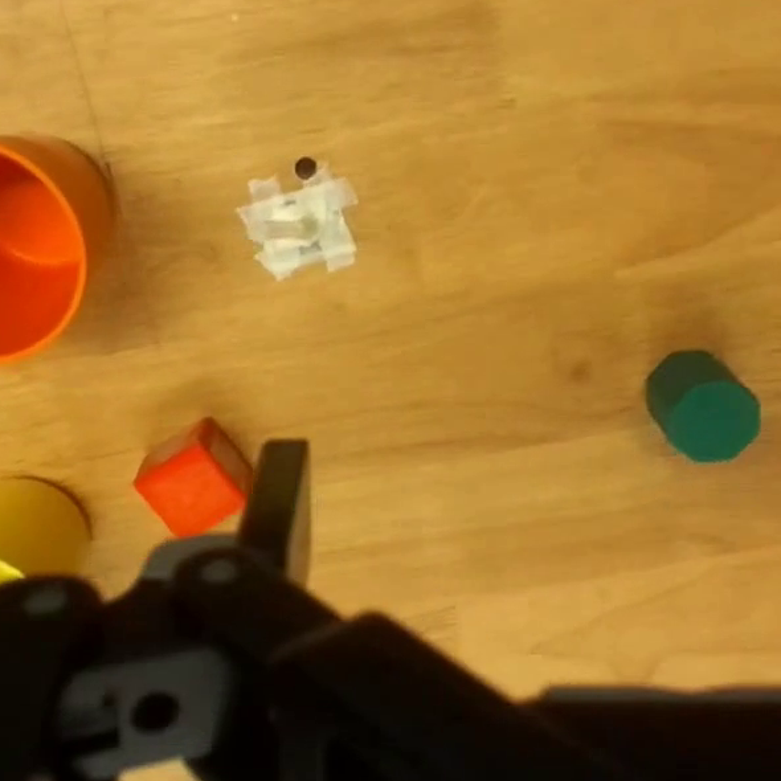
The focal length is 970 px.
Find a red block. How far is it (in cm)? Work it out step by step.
Location: (195, 470)
Edge pixels: (156, 512), (236, 447)
Apparent size = sqrt((236 - 156)^2 + (512 - 447)^2) = 103 px
Actual size: about 4.4 cm
Depth = focal length * actual size / apparent size = 970 * 4.4 / 103 = 41.4 cm
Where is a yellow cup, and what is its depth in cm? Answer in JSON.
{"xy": [17, 532], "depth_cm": 39.8}
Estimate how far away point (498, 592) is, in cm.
47.4
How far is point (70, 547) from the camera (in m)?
0.423
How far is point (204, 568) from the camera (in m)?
0.114
